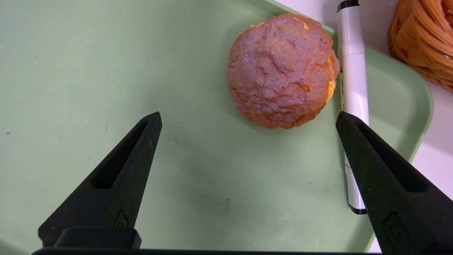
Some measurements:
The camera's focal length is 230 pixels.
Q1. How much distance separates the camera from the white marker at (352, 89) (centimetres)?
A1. roughly 15.8 centimetres

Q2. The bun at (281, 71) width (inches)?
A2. roughly 2.6 inches

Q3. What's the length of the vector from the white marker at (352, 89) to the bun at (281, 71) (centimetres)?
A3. roughly 6.8 centimetres

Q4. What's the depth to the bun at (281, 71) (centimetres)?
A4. roughly 12.2 centimetres

